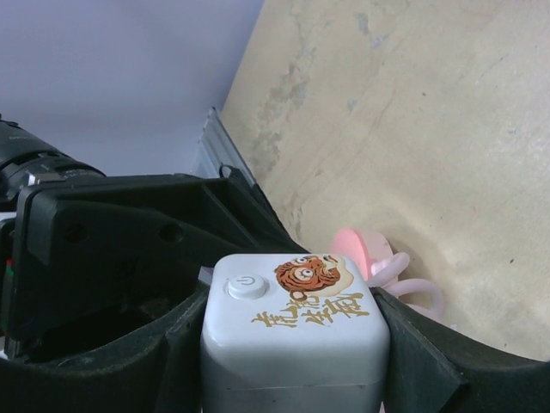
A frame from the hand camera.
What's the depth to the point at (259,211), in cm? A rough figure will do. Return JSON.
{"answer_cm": 20}
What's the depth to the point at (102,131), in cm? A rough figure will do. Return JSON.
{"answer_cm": 70}
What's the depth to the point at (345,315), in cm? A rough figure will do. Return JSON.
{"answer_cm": 10}
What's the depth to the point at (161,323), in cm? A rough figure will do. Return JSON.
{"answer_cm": 11}
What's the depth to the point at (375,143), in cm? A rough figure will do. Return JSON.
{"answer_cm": 38}
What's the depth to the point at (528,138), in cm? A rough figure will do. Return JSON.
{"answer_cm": 25}
